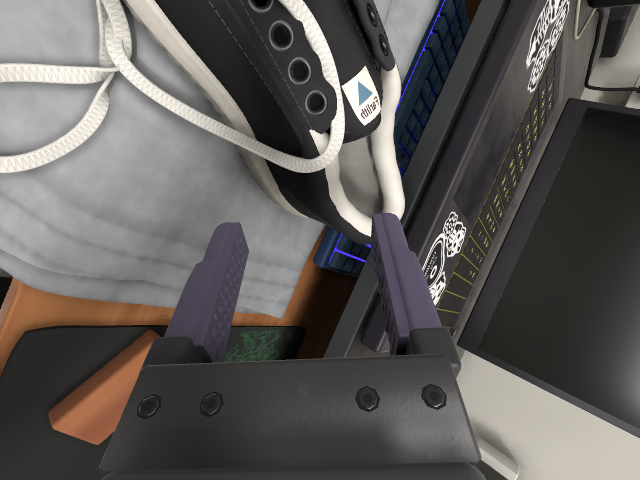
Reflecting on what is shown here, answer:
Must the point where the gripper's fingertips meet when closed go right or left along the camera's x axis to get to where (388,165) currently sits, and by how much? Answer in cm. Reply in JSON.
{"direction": "right", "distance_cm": 5.1}

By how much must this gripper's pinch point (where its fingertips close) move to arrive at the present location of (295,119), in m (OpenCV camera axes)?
(-0.006, -0.051, 0.008)

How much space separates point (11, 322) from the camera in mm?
163

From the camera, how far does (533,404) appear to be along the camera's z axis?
0.599 metres

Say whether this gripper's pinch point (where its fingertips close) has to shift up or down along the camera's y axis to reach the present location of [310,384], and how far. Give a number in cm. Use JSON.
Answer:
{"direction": "down", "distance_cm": 3.3}

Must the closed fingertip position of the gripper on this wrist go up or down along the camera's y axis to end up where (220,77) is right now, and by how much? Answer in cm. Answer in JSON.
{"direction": "up", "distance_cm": 7.8}

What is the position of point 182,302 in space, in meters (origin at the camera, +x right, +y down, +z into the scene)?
(-0.043, 0.019, 0.096)

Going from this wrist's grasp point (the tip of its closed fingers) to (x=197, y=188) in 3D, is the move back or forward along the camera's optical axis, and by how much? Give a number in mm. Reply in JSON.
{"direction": "forward", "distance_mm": 75}

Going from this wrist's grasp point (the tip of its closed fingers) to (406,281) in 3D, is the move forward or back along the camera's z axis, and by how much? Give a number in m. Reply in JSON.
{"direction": "back", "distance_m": 0.035}

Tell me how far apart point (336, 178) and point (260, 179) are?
0.242 feet

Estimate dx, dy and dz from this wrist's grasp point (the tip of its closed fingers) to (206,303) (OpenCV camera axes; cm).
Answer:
(-3.0, 2.3, -3.5)

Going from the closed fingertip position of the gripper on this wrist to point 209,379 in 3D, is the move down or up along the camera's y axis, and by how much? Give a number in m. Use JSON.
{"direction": "down", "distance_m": 0.033}

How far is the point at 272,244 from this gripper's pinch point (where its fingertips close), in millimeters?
147

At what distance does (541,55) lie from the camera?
0.264m

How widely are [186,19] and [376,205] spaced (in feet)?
0.528

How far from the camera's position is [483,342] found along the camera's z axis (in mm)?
392

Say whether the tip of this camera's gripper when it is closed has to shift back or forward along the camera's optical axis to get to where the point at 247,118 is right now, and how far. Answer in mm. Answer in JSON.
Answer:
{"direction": "forward", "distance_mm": 47}

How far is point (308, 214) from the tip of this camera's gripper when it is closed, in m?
0.097

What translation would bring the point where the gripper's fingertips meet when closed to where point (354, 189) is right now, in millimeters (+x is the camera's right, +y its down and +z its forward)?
(33, -38, 121)

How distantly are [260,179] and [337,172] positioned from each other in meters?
0.076
